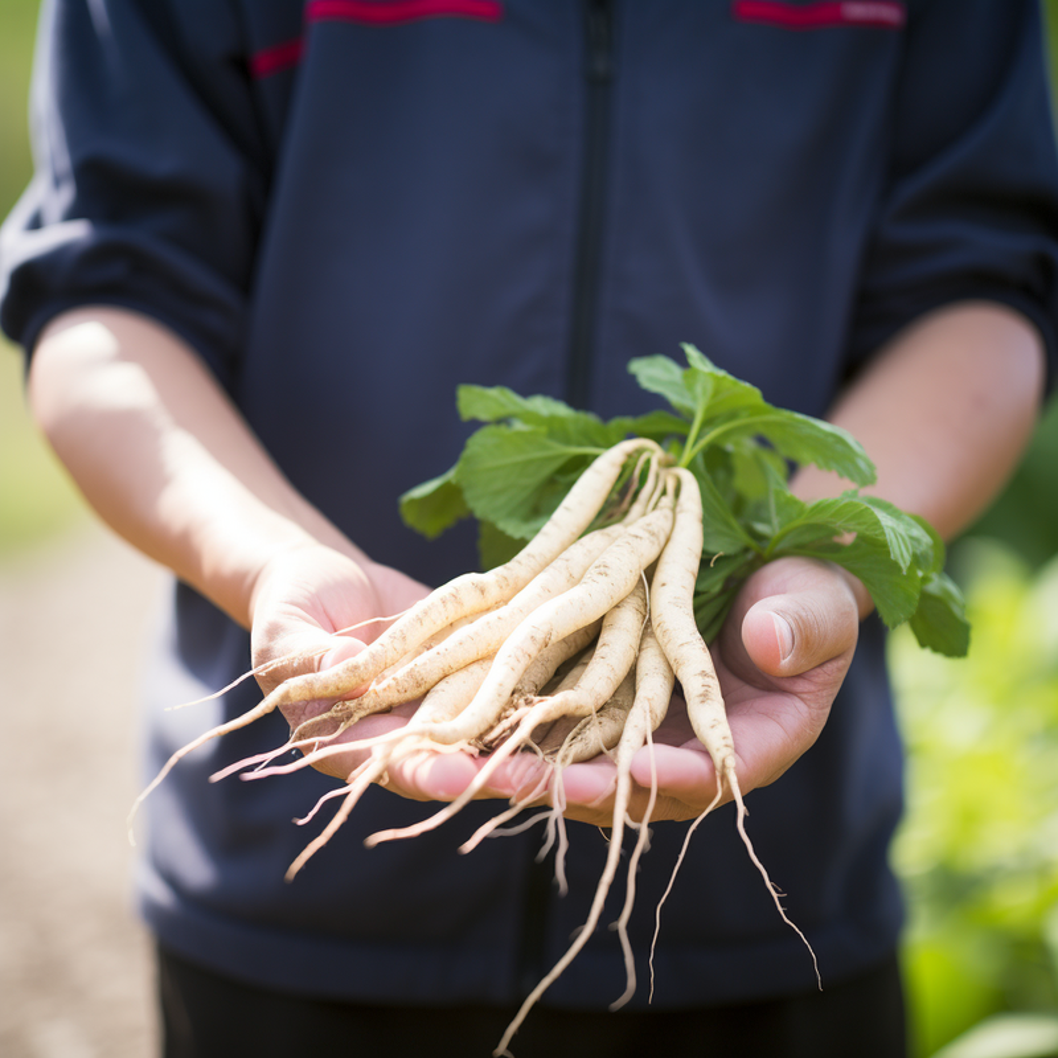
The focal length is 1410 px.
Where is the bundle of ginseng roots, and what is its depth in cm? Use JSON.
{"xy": [542, 665], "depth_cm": 56.3}
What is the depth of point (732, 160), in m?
0.678
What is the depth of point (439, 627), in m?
0.541
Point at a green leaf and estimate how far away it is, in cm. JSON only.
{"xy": [771, 423], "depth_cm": 58.1}
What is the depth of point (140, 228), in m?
0.655
